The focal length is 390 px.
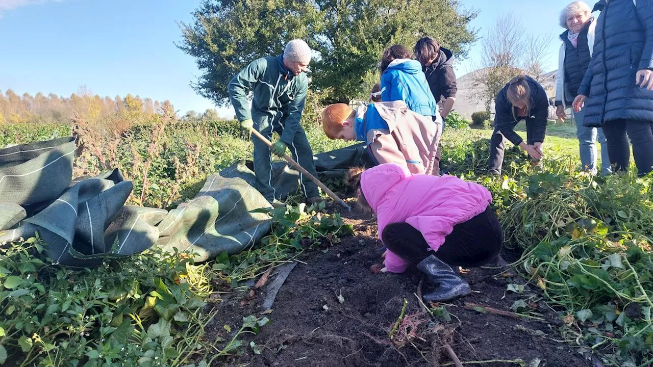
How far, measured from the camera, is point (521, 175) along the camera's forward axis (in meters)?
3.69

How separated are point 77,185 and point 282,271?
1269 millimetres

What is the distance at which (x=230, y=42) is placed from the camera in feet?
61.6

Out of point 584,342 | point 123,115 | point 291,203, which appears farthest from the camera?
point 123,115

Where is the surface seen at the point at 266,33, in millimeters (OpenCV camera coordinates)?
(-2782, -6949, 18125)

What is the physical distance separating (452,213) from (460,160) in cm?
305

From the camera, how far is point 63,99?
122 ft

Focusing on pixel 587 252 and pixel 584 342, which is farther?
pixel 587 252

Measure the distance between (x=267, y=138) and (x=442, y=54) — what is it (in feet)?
6.75

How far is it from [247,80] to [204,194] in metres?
1.35

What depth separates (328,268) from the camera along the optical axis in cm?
253

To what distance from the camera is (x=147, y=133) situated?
6.90 meters

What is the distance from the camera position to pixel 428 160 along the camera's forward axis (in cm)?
310

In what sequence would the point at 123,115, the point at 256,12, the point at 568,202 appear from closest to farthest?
the point at 568,202 < the point at 123,115 < the point at 256,12

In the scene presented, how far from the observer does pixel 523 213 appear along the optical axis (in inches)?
101

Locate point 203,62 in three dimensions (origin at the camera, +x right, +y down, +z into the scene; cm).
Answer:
(-642, -631, 2044)

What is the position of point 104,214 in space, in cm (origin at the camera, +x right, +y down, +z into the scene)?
(-114, 16, 201)

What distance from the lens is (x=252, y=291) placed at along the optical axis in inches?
89.5

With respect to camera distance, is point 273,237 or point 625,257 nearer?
point 625,257

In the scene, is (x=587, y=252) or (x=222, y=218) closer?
(x=587, y=252)

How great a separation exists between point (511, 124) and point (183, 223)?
3.33m

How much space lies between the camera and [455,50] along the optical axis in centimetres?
2145

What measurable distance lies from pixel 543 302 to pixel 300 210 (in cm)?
188
